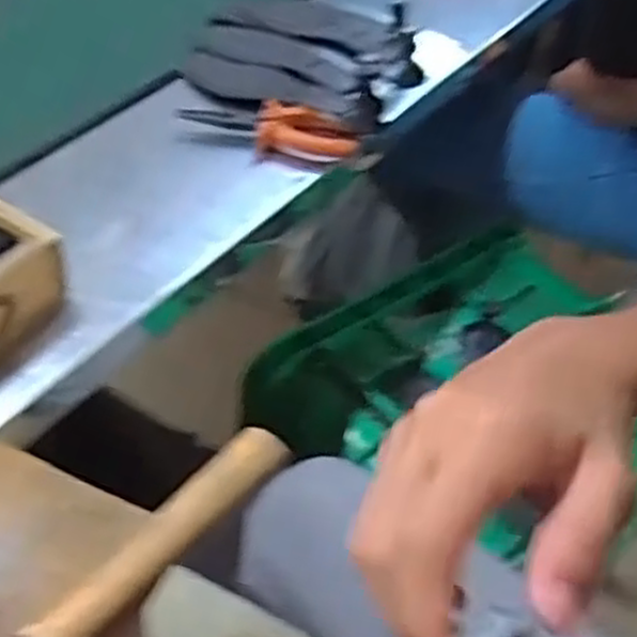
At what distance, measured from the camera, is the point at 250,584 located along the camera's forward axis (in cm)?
69.0

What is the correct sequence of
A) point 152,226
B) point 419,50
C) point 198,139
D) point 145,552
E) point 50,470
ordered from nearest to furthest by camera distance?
point 145,552 → point 50,470 → point 152,226 → point 198,139 → point 419,50

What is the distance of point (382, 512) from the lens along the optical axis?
0.885 ft

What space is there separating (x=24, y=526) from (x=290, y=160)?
417 mm

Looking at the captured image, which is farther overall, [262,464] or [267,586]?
[267,586]

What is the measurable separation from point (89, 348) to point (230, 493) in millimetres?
183

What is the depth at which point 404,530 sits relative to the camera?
0.261 metres

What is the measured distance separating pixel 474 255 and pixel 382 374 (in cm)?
20.6

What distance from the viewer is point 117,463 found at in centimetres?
117.5

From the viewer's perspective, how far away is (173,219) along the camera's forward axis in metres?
0.672

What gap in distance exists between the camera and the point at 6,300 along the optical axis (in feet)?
1.736

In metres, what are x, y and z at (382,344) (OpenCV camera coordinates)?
(0.061, 0.027, 0.877)

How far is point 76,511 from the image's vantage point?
44.9cm

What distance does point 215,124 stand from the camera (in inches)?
29.41

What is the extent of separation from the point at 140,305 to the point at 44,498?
188mm

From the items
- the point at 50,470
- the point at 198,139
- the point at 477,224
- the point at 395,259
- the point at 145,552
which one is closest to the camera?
the point at 145,552

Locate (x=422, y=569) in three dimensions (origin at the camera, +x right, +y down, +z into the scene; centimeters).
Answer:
(3.0, 7.4, 25.8)

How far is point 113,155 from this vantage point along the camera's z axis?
0.707 meters

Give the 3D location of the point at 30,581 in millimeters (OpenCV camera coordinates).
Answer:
(-149, 137, 419)

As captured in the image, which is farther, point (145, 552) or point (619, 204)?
point (619, 204)

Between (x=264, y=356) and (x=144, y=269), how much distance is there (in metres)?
0.252

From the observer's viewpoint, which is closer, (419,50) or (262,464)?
(262,464)

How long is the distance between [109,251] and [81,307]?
2.33 inches
